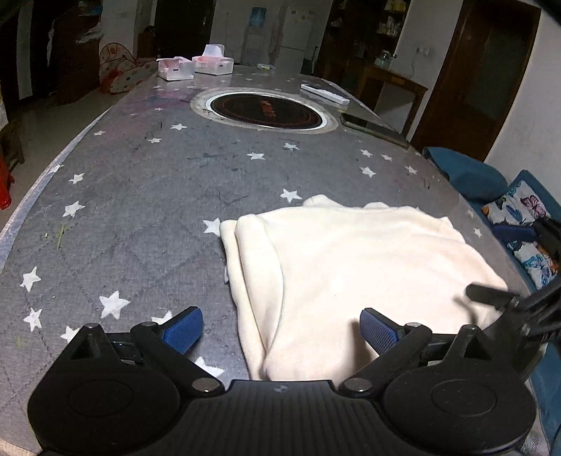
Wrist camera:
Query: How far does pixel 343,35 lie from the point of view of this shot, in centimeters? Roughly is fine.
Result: 316 cm, roughly.
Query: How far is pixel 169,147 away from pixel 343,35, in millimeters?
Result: I get 4546 mm.
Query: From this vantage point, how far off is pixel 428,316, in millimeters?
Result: Around 172 mm.
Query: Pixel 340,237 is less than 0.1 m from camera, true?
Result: Nope
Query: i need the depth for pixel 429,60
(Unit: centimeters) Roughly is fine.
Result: Somewhere near 175 cm.
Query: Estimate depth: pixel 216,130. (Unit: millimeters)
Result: I'd estimate 367 mm.
